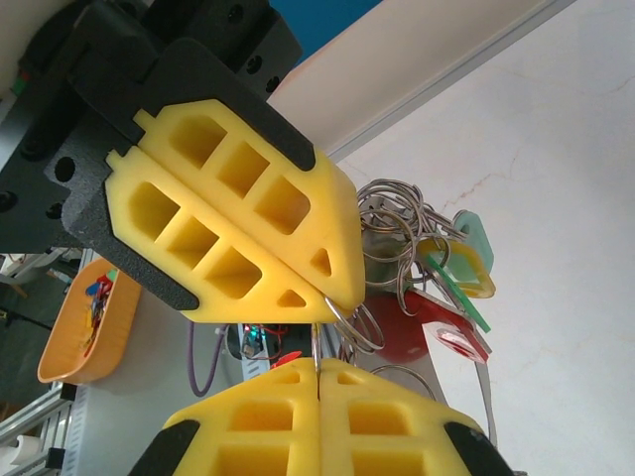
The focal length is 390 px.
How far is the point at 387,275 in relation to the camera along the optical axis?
125 mm

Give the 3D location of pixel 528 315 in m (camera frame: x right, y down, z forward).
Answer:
(0.207, 0.076, 0.377)

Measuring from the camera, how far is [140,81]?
84mm

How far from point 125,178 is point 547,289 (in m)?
0.404

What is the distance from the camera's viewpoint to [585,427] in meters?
0.312

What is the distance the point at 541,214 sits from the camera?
16.63 inches

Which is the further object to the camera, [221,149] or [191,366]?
[191,366]

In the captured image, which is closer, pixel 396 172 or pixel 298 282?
pixel 298 282

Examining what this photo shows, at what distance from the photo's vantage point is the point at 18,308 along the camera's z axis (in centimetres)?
309.1

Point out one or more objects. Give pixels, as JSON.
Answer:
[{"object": "ring wire", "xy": [316, 342]}, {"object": "orange bowl", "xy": [95, 316]}]

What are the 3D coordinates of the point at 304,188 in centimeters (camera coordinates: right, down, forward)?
(-0.3, -1.1, 8.6)

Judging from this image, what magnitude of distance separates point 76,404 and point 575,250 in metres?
0.801

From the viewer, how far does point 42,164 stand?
0.096 m

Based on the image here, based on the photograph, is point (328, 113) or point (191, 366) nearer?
point (191, 366)

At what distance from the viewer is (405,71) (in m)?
0.683

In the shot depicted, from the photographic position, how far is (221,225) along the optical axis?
0.088 metres

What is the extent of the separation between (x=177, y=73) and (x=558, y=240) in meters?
0.423

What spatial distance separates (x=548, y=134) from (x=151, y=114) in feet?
1.664
